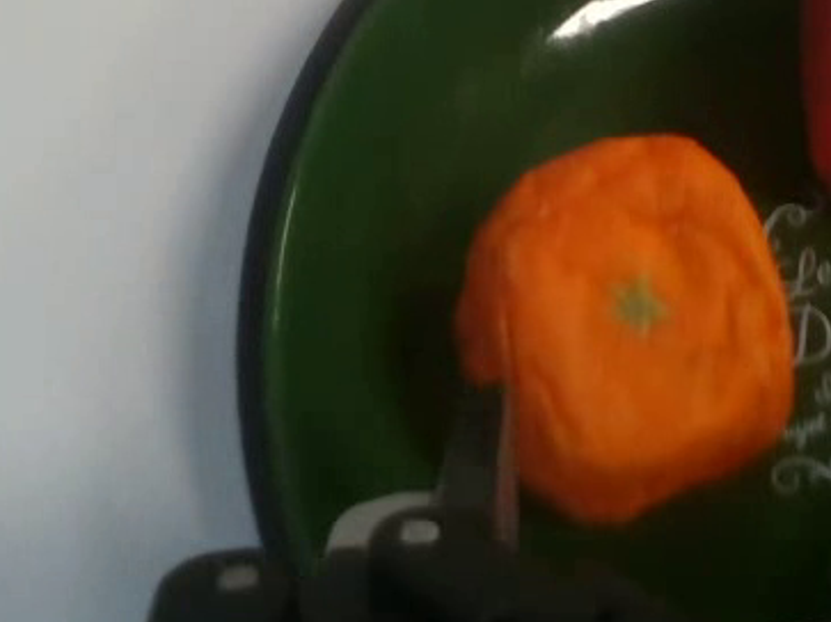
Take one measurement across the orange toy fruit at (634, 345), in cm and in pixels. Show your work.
Real size ≈ 6.0 cm
Edge pixels: (549, 161), (698, 483)
Size in the image = sqrt((698 - 549)^2 + (483 - 161)^2) = 355 px
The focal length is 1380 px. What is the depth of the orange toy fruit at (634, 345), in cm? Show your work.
Distance = focal length * real size / size in the image = 1380 * 6.0 / 355 = 23.3 cm
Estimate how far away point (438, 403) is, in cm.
25.5
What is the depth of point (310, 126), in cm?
24.6
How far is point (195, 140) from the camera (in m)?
0.270
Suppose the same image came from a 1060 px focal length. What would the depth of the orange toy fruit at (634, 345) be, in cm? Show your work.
Distance = focal length * real size / size in the image = 1060 * 6.0 / 355 = 17.9 cm
